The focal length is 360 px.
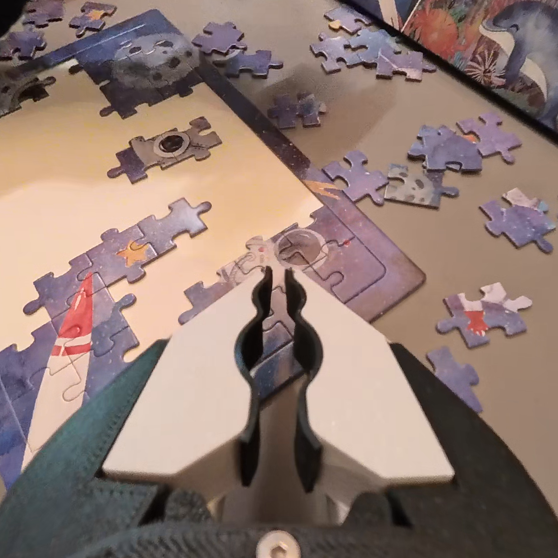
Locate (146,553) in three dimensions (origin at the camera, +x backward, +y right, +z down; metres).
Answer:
(-0.047, -0.018, 0.038)

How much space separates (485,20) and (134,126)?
24.7 cm

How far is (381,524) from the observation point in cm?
5.4

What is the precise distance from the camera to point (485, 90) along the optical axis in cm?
26.8

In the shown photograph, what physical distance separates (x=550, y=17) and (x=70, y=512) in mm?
329

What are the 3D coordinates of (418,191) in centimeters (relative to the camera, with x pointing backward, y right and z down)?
(-22.8, 8.6, -5.3)

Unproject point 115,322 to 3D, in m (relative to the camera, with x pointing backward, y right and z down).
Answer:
(-0.197, -0.089, 0.024)

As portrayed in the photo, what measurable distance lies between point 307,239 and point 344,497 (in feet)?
0.53

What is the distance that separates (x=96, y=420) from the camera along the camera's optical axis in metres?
0.07

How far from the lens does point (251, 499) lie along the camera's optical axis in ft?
0.51

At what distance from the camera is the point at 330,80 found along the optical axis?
27.8 centimetres

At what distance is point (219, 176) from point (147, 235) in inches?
2.40

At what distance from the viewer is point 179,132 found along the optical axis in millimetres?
258

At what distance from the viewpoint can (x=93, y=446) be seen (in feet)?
0.22

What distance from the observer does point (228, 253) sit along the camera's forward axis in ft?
0.71

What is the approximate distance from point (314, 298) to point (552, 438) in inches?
5.68

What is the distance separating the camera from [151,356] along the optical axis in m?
0.09
